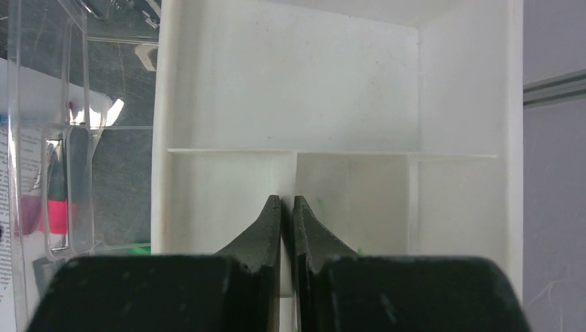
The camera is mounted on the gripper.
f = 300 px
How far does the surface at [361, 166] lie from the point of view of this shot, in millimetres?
187mm or so.

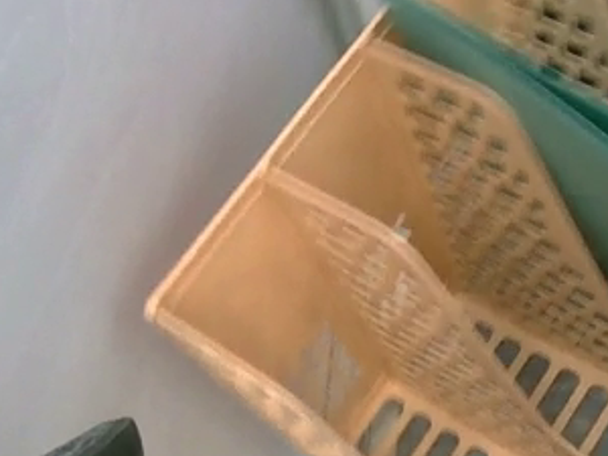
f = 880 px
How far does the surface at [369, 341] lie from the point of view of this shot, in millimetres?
564mm or so.

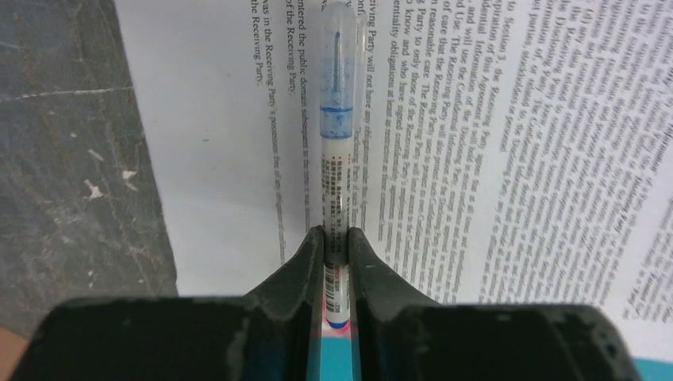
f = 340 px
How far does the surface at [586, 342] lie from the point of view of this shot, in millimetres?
31mm or so.

